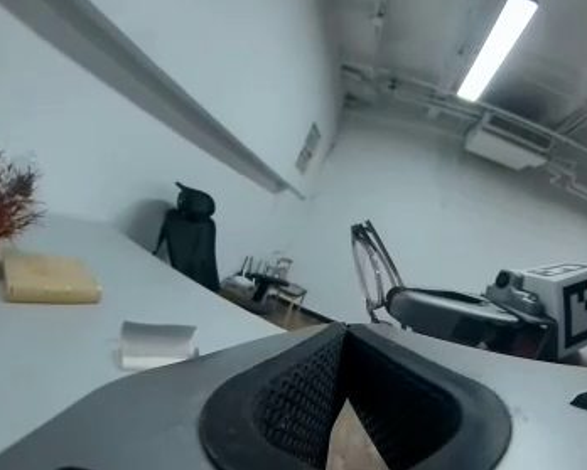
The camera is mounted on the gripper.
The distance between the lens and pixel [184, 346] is 22.2 in.
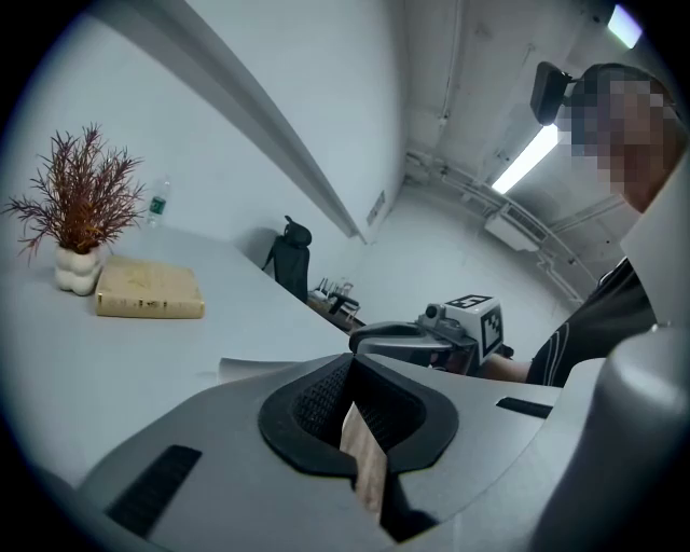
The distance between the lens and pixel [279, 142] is 30.5 in.
